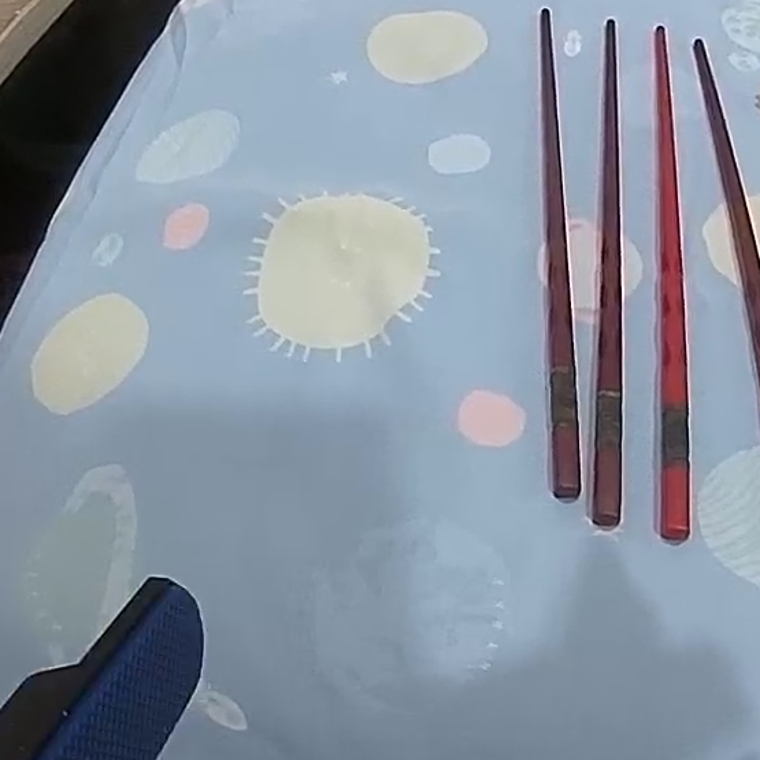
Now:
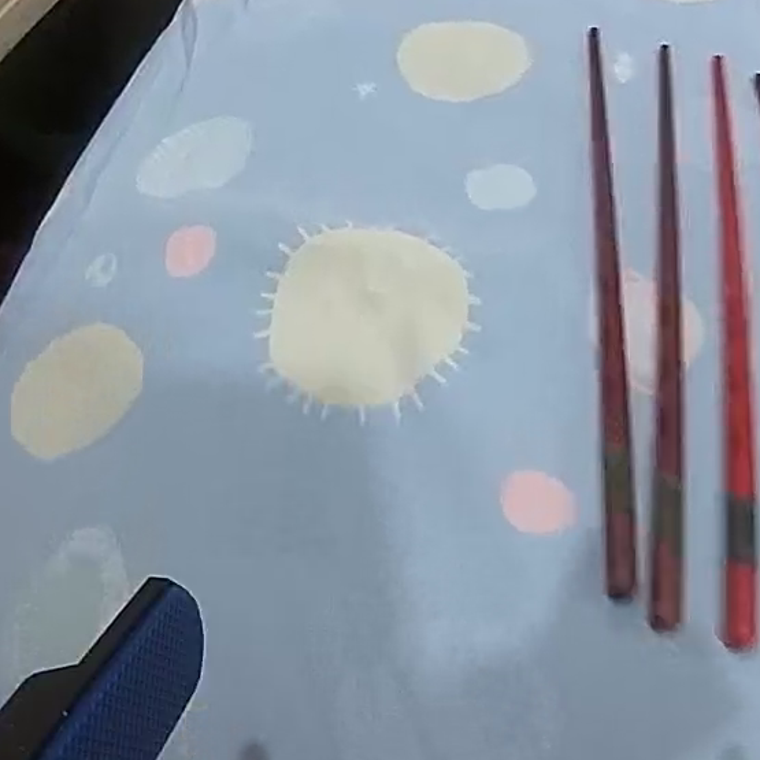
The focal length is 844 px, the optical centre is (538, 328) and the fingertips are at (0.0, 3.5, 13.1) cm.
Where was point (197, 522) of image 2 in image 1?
[197, 462]
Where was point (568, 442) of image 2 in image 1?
[518, 366]
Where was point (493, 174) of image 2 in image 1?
[452, 143]
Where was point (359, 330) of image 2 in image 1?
[334, 283]
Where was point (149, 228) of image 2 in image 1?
[149, 210]
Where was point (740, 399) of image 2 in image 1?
[675, 324]
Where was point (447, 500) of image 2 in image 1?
[410, 421]
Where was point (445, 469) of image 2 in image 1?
[409, 394]
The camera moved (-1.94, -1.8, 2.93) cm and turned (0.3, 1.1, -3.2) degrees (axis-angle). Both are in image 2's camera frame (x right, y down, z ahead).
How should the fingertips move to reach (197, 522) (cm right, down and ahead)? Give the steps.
In image 1: (197, 462)
Lens distortion: too large to triangulate
Estimated depth: about 20.5 cm
Right of the camera: about -9.0 cm
Down from the camera: about 5.1 cm
From the fingertips = (right, down, depth) - fingertips = (-9.0, 5.1, 20.5) - (0.0, 3.5, 13.1) = (-9.0, 1.6, 7.4) cm
Between the fingers? no
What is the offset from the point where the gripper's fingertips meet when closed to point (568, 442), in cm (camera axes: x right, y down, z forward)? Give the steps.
In image 1: (518, 366)
Lens distortion: small
With the camera's turn undone = (518, 366) rotated by (-0.3, -1.1, 3.2) degrees = (500, 369)
Disparity in y = 369 - 442 = -73 px
Pixels from centre = 369 - 328 = 41 px
Depth = (focal length * move down - pixels from centre * move ahead) / disparity = (844 * (-1.8) - 41 * 2.93) / (-73) = (-1519.2 - 120.13) / (-73) = -1639.33 / (-73) = 22.5 cm
Right of the camera = (x - centre x) * depth / focal length = (568 - 538) * 22.5 / 844 = 0.8 cm
Down from the camera = (y - centre y) * depth / focal length = (442 - 328) * 22.5 / 844 = 3.0 cm
From the fingertips = (right, down, depth) - fingertips = (0.8, 3.0, 22.5) - (0.0, 3.5, 13.1) = (0.8, -0.5, 9.4) cm
Between the fingers? no
